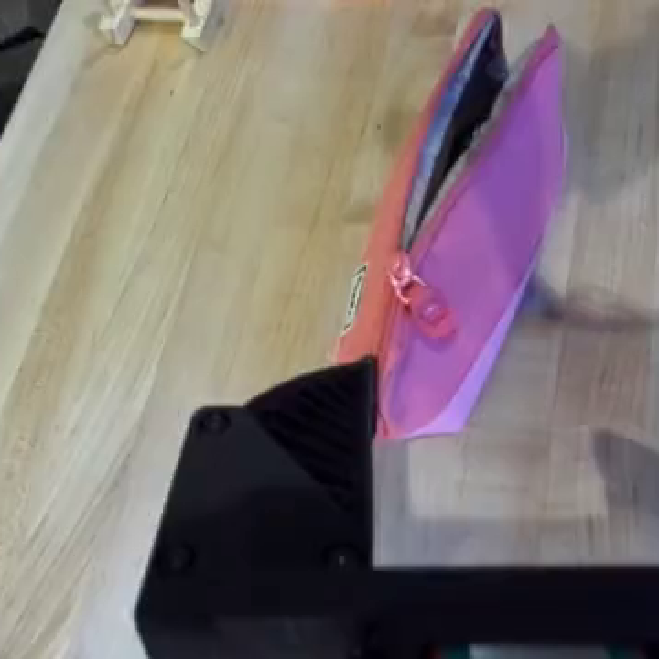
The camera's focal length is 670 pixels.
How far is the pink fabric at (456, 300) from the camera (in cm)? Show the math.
Real size ≈ 21.4 cm
Edges: (400, 438), (559, 49)
Size in the image = √((559 − 400)² + (438 − 49)²) = 420 px
Distance = focal length × real size ÷ size in the image = 670 × 21.4 ÷ 420 = 34.1 cm
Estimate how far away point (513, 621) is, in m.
0.074
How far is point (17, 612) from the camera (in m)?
0.358
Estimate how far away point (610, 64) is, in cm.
42.2
